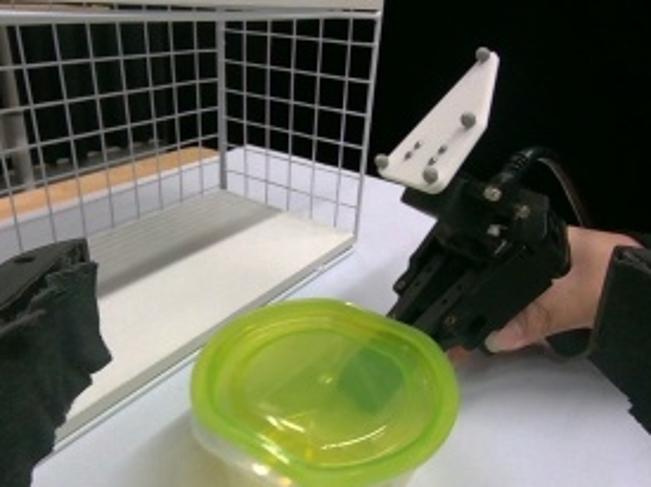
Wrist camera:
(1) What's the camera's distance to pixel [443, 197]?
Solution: 10.2 in from the camera.
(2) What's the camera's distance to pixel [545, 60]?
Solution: 28.8 in from the camera.
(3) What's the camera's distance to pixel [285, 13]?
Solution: 11.4 in from the camera.
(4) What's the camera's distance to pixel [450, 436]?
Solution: 10.5 in from the camera.
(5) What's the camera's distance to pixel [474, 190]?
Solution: 9.7 in from the camera.
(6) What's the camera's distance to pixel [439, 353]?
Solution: 8.9 in from the camera.
